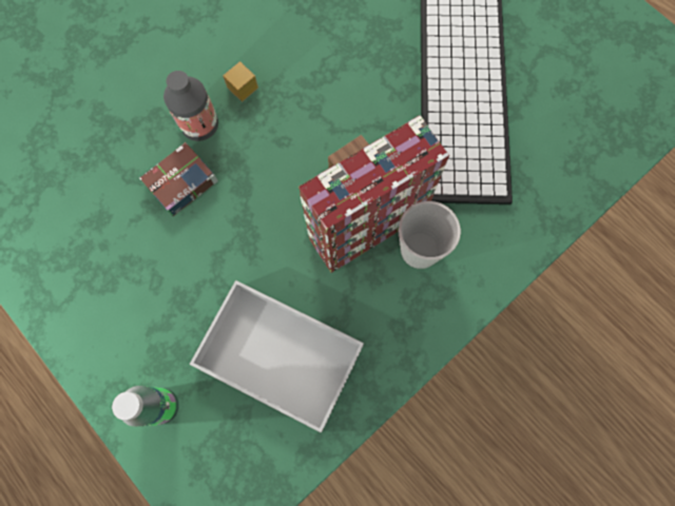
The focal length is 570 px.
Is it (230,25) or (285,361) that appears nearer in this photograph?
(285,361)

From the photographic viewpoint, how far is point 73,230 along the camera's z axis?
0.84 metres

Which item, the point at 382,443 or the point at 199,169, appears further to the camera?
the point at 382,443

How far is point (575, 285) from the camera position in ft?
5.39

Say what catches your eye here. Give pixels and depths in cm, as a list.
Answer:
- box (178,179): 82.7 cm
- tray (277,355): 78.2 cm
- bottle (190,106): 78.8 cm
- cube (240,81): 86.0 cm

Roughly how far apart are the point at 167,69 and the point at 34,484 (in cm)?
122.0

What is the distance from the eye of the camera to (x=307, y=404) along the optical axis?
76.5 centimetres

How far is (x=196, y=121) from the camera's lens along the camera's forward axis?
32.24 inches

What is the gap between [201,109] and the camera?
2.633 feet

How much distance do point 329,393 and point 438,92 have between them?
0.48 m

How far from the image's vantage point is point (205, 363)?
781 millimetres

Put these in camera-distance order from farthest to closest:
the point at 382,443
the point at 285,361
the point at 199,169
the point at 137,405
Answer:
the point at 382,443
the point at 199,169
the point at 285,361
the point at 137,405

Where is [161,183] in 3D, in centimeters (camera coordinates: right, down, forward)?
(-25.4, -10.0, 82.5)

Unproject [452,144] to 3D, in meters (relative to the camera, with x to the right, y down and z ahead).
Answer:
(0.172, -0.161, 0.850)

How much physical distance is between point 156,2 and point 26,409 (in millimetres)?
1191

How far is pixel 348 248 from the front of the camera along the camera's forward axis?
0.75 m

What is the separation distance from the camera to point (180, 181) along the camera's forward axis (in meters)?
0.83

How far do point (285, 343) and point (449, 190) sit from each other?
0.32m
